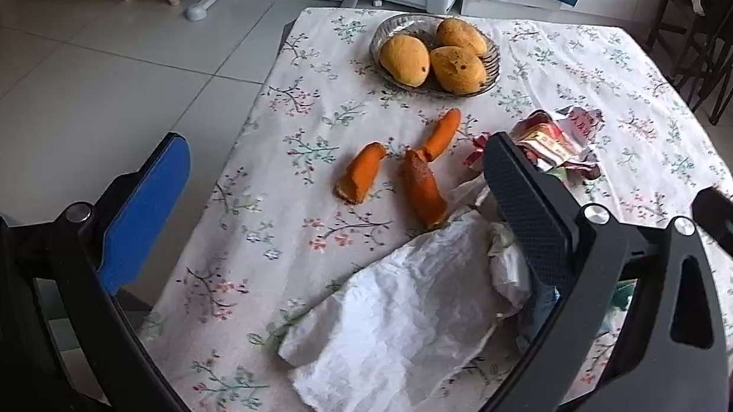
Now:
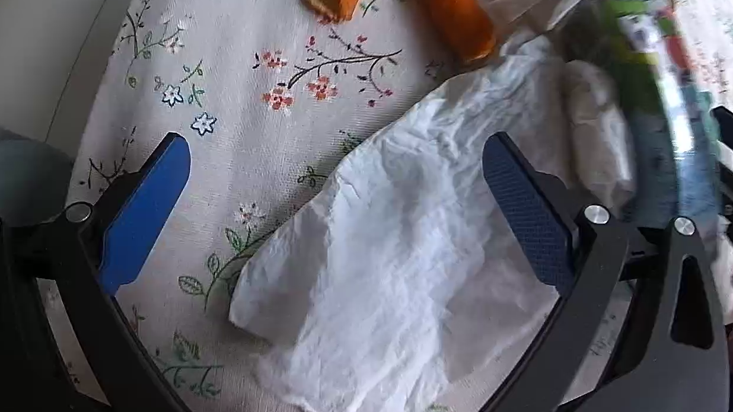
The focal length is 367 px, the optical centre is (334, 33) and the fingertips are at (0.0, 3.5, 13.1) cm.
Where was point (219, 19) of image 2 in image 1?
[282, 197]
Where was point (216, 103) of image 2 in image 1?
[280, 243]
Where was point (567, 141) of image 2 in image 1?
[487, 267]
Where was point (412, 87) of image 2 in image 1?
[396, 241]
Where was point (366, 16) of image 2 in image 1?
[372, 201]
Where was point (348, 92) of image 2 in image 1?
[358, 242]
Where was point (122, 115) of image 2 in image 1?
[215, 244]
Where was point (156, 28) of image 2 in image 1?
[242, 197]
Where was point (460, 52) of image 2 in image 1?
[426, 221]
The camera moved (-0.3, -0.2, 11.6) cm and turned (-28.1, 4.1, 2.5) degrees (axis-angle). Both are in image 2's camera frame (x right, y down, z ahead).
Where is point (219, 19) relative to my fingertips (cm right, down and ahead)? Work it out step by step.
Same point in image 1: (282, 197)
Lens distortion: small
With the camera's turn undone = (282, 197) rotated by (28.1, -4.1, -2.5) degrees = (263, 10)
Disparity in x = 263 − 219 = 44 px
Pixels from centre = 263 − 334 = -71 px
Depth = (focal length × move right − pixels from centre × move ahead) ÷ disparity = (367 × (-0.3) − (-71) × 11.6) ÷ 44 = (-110.1 − (-823.6)) ÷ 44 = 713.5 ÷ 44 = 16.2 cm
Right of the camera = (x − centre x) × depth ÷ focal length = (219 − 334) × 16.2 ÷ 367 = -5.1 cm
Down from the camera = (y − centre y) × depth ÷ focal length = (19 − 33) × 16.2 ÷ 367 = -0.6 cm
Offset = (right, down, depth) − fingertips = (-5.1, -0.6, 16.2) − (0.0, 3.5, 13.1) = (-5.1, -4.1, 3.1) cm
Between the fingers? no
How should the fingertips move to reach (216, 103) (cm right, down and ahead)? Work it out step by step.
Same point in image 1: (280, 243)
Lens distortion: too large to triangulate
Depth ≈ 13.7 cm
Right of the camera ≈ -4.6 cm
Down from the camera ≈ 2.7 cm
Offset = (right, down, depth) − fingertips = (-4.6, 2.7, 13.7) − (0.0, 3.5, 13.1) = (-4.6, -0.8, 0.6) cm
Between the fingers? maybe
